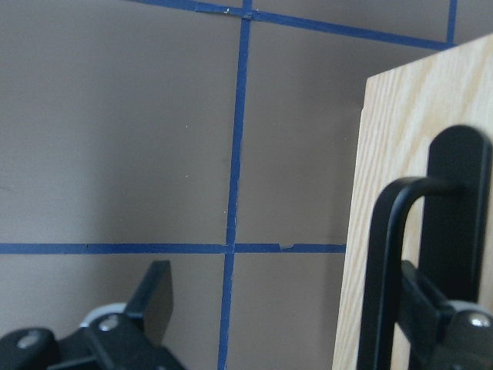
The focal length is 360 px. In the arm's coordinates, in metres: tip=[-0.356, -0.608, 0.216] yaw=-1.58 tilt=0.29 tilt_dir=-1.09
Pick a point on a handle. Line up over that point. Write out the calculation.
Handle: pixel (385, 270)
Spot straight below the gripper: (215, 208)
Gap right in the picture ≈ 0.031 m
Gap up in the picture ≈ 0.007 m, ignoring height (the point only appears below the landing spot because of the viewpoint)
Picture right, in the arm's axes = (cos(yaw), sin(yaw)) = (cos(-1.58), sin(-1.58)) = (-0.009, -1.000)
Picture up, in the arm's axes = (-sin(yaw), cos(yaw)) = (1.000, -0.009)
Move = gap right * picture right + gap up * picture up = 0.031 * (-0.009, -1.000) + 0.007 * (1.000, -0.009) = (0.007, -0.031) m
Target = tip + move = (-0.356, -0.608) + (0.007, -0.031) = (-0.349, -0.639) m
Distance to move = sqrt(0.007^2 + (-0.031)^2) = 0.032 m
Already lined up (within 0.02 m)? 0.032 >= 0.02, so no
